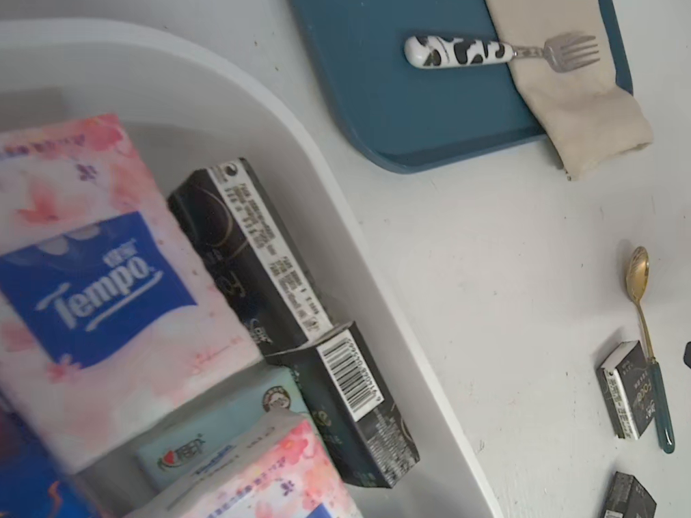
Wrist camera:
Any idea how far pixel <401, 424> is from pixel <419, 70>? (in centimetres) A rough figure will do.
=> about 19 centimetres
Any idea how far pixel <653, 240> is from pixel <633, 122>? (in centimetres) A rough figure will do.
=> about 13 centimetres
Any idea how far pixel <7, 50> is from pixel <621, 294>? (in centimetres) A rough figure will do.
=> about 38 centimetres
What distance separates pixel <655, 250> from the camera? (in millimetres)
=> about 384 millimetres
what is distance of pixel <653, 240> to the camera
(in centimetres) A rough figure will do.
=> about 39 centimetres
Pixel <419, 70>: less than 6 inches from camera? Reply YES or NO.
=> NO
